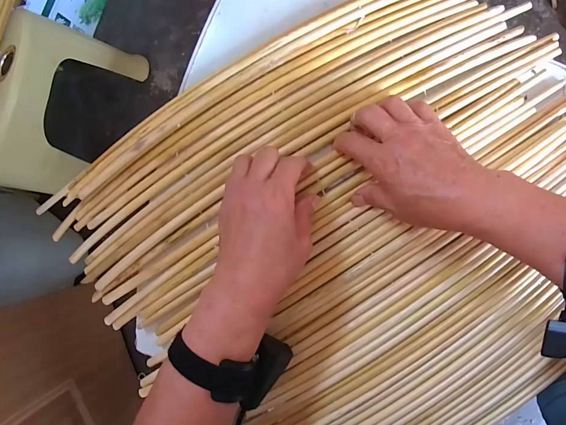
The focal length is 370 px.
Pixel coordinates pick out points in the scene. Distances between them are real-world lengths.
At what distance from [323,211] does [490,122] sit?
0.18m

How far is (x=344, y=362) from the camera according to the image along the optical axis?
0.33 m

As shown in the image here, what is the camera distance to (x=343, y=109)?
32.7cm

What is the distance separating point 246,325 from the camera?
0.837 feet

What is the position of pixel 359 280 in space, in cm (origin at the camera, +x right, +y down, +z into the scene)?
(6.8, 6.2, 32.6)

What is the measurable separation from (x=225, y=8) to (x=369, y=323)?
0.36 m

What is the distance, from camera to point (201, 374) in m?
0.25

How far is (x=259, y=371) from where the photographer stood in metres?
0.30

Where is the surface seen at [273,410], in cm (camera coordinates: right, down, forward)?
(-2.2, 20.7, 35.1)

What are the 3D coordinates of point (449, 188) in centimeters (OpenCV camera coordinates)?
(11.6, -1.7, 23.9)

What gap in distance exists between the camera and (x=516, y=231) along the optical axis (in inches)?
8.47

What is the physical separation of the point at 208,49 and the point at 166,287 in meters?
0.25

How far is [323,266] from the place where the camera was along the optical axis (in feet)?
1.08

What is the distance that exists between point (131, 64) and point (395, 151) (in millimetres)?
548

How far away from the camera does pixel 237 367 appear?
265mm

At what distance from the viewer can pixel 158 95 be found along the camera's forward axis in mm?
624

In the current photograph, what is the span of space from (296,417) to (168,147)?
0.30 meters
